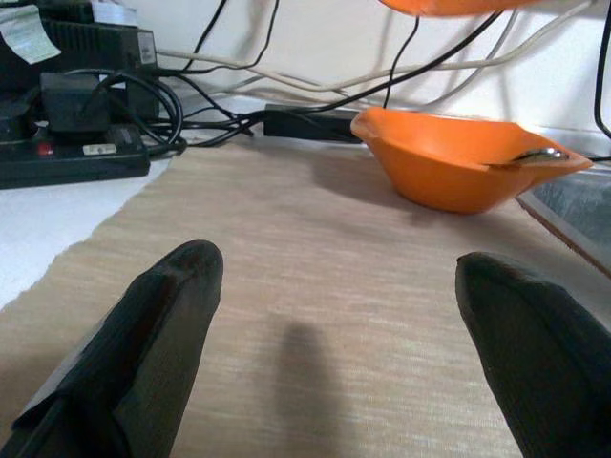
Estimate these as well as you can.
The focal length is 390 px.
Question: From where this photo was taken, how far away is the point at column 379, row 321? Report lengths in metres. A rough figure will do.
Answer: 0.18 m

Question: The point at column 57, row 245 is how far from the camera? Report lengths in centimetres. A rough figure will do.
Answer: 22 cm

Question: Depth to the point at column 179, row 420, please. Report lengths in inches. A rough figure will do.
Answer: 3 in

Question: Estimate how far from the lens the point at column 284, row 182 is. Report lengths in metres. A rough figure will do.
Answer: 0.34 m

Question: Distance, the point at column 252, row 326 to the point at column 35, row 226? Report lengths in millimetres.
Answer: 168 mm

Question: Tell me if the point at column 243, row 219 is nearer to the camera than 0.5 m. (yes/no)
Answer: Yes

